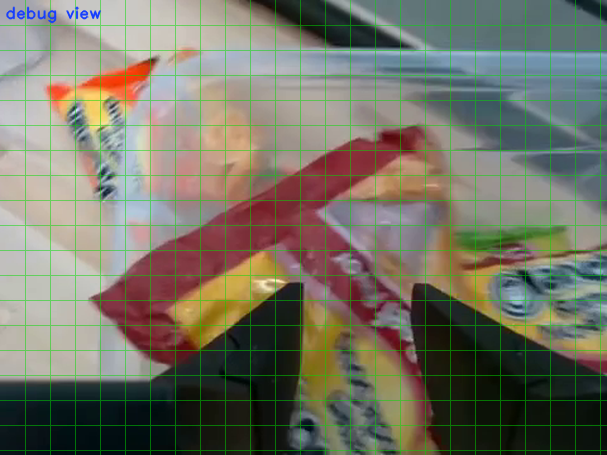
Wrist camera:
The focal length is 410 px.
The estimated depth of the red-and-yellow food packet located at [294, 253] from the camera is 11.7 centimetres.
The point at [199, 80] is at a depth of 12.7 centimetres.
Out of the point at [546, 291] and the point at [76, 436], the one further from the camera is the point at [546, 291].
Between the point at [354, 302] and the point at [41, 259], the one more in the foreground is the point at [354, 302].
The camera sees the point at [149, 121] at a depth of 12.1 centimetres.
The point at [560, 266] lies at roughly 18.3 centimetres from the camera.
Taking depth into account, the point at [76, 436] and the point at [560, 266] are 20.0 centimetres apart.
